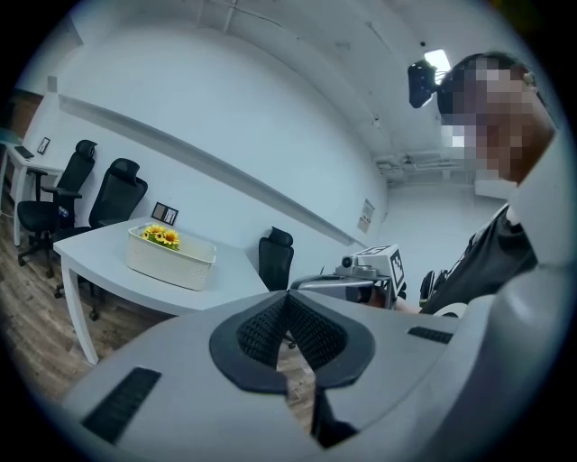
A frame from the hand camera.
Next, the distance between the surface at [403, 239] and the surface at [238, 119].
~2.997 m
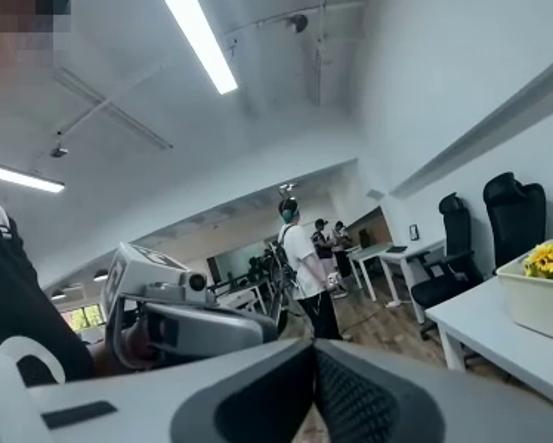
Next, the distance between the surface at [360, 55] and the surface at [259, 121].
~1.615 m
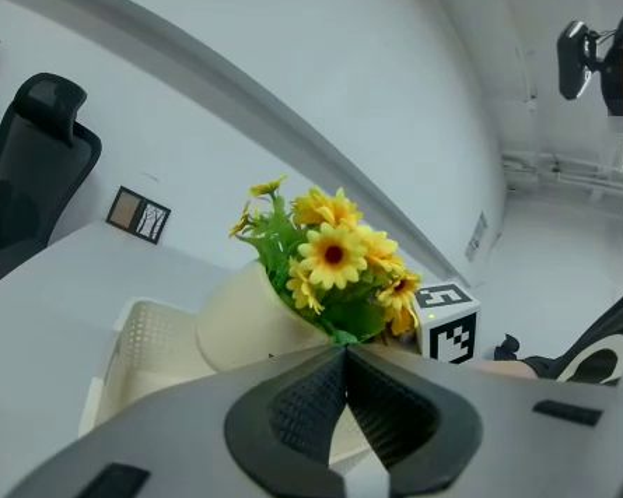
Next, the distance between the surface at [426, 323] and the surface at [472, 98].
~2.119 m
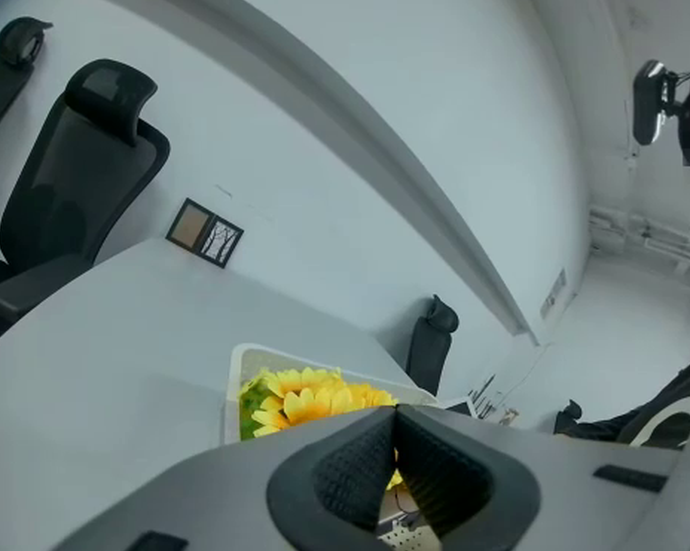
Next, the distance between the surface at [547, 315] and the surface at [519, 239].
~1.372 m
